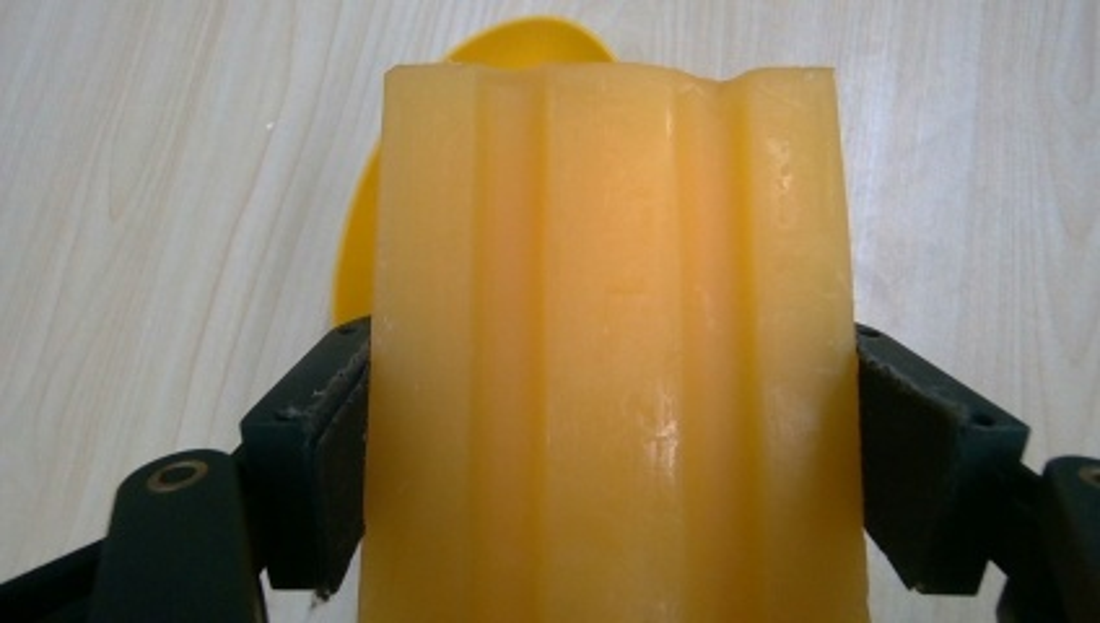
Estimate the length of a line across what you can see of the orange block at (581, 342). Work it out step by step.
Physical size ≈ 6.6 cm
Endpoints: (372, 342), (854, 342)
Size in the image = 854 − 372 = 482 px
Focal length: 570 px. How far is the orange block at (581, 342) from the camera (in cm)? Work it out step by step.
Depth = focal length × physical size ÷ size in the image = 570 × 6.6 ÷ 482 = 7.8 cm
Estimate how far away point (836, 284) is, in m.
0.077
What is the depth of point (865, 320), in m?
0.195
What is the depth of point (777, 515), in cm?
7.4
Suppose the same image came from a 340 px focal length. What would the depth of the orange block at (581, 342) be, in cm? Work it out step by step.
Depth = focal length × physical size ÷ size in the image = 340 × 6.6 ÷ 482 = 4.7 cm
